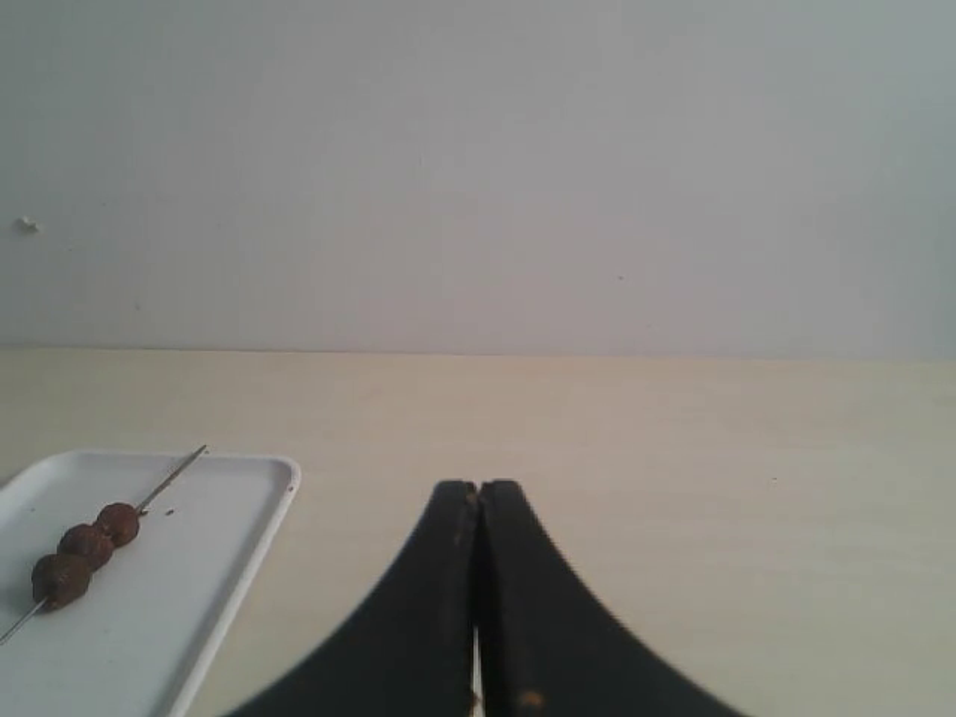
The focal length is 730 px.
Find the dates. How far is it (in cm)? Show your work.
Pixel: (85, 548)
Opposite edges: (66, 532), (109, 555)
Size in pixels = √((109 − 66)² + (555 − 532)²) = 49 px
True size ≈ 2.9 cm
Distance from the camera = focal length × true size ÷ size in pixels = 730 × 2.9 ÷ 49 = 43.2 cm
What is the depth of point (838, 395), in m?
0.614
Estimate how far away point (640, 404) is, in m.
0.596
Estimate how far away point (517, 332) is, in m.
0.685
